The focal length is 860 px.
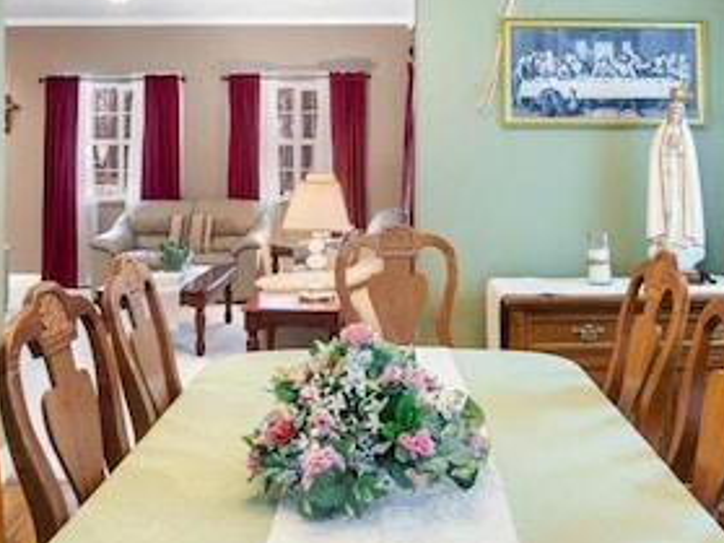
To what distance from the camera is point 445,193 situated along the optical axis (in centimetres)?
348

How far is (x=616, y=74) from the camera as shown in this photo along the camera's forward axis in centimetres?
336

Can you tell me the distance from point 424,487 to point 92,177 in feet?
26.6

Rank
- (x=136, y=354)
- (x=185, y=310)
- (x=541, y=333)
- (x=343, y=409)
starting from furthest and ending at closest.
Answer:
(x=185, y=310)
(x=541, y=333)
(x=136, y=354)
(x=343, y=409)

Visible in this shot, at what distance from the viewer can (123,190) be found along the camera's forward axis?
354 inches

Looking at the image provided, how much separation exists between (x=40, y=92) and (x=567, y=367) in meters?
7.72

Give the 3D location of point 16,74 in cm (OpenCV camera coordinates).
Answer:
(-349, -202, 871)

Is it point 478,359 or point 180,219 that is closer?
point 478,359

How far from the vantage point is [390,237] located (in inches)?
110

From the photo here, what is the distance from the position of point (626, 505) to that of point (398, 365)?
445mm

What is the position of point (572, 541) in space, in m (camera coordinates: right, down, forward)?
(0.32, 0.40, 1.34)

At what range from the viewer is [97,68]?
8.66 metres

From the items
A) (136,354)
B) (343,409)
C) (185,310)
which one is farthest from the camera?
(185,310)

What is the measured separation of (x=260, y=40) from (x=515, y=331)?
20.4ft

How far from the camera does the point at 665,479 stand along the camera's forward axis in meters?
1.57

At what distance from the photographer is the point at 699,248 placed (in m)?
3.25

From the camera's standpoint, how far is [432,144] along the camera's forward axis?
346 centimetres

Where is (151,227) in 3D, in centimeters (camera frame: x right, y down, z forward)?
(-198, -44, 826)

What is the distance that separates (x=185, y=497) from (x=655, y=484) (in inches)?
32.2

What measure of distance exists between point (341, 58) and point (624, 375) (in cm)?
671

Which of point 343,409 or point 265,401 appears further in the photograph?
point 265,401

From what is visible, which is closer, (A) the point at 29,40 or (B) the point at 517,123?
(B) the point at 517,123

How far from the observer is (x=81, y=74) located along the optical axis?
8.64m
